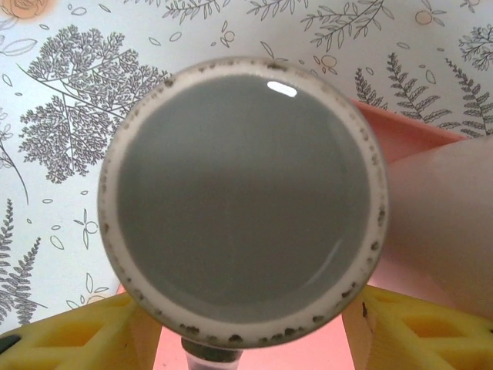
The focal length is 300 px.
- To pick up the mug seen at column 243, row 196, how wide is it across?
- about 5.5 centimetres
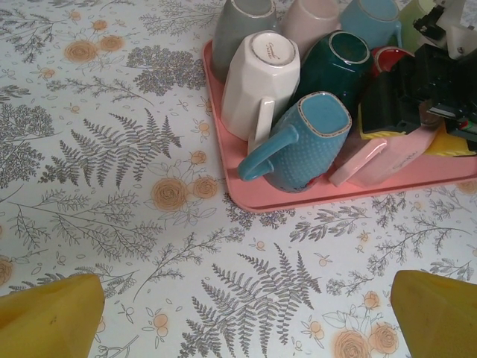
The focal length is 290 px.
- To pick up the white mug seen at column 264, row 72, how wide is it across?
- about 7.0 centimetres
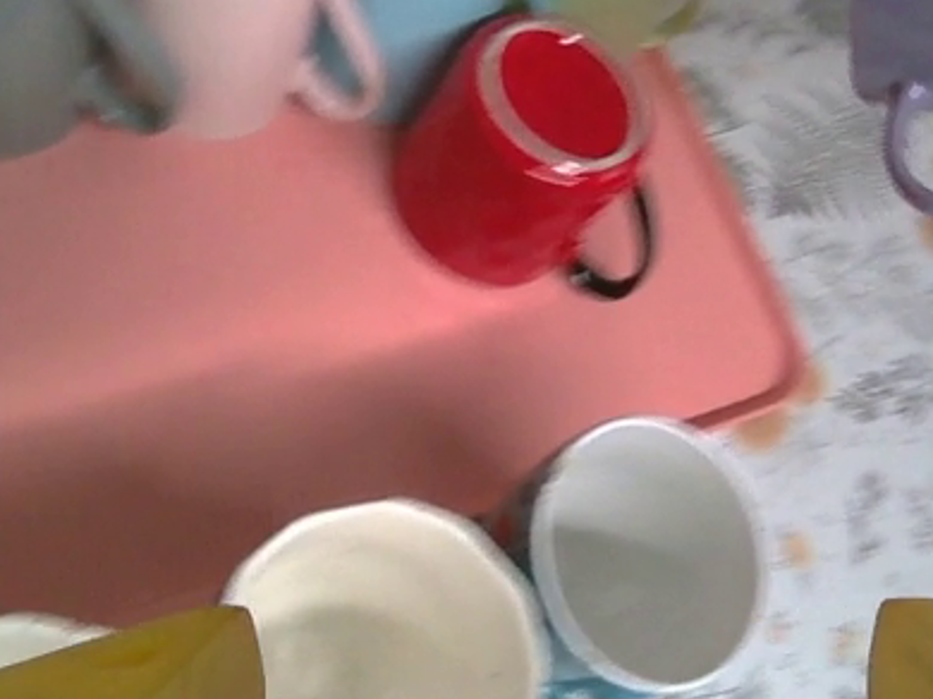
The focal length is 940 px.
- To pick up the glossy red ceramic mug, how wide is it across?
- about 10.0 centimetres
